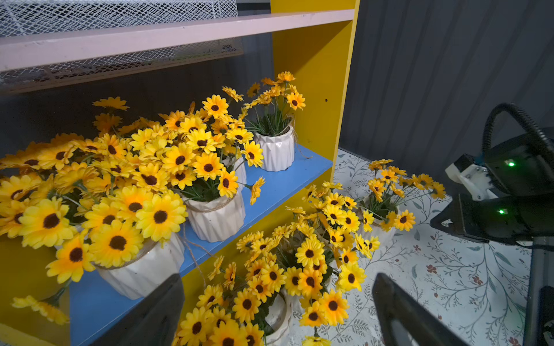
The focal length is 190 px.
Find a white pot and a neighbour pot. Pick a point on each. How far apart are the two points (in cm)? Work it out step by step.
White pot: at (278, 147), depth ≈ 40.4 cm
Neighbour pot: at (216, 218), depth ≈ 27.8 cm
Gap across the image ≈ 14.2 cm
Depth gap = 40.4 - 27.8 = 12.6 cm
Total distance = √(gap across the image² + depth gap²) = √(14.2² + 12.6²) = 19.0 cm
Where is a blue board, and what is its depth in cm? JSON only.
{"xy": [99, 305], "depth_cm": 24.8}
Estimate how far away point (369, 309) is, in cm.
35.2
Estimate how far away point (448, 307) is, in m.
0.349
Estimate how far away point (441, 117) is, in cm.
54.6
